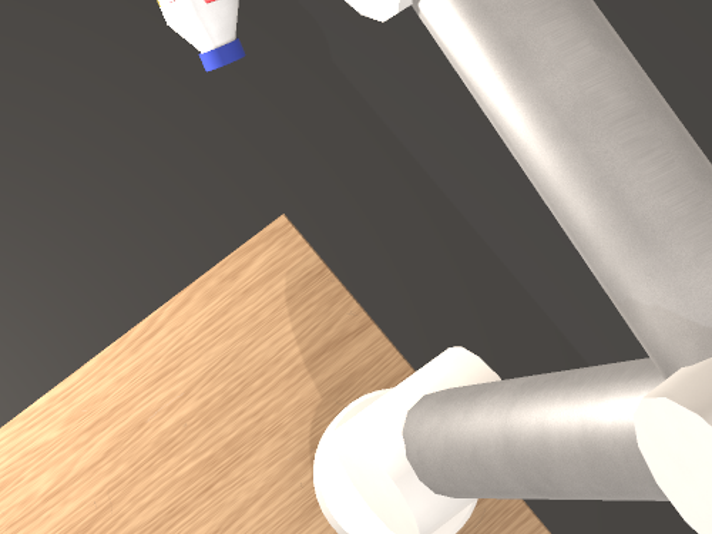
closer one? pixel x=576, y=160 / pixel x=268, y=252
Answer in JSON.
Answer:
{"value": "pixel x=576, y=160"}
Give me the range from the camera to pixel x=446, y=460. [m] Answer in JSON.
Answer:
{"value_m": 1.26}
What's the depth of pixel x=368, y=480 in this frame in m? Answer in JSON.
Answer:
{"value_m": 1.38}
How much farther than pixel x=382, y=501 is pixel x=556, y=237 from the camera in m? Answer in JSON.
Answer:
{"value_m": 1.06}
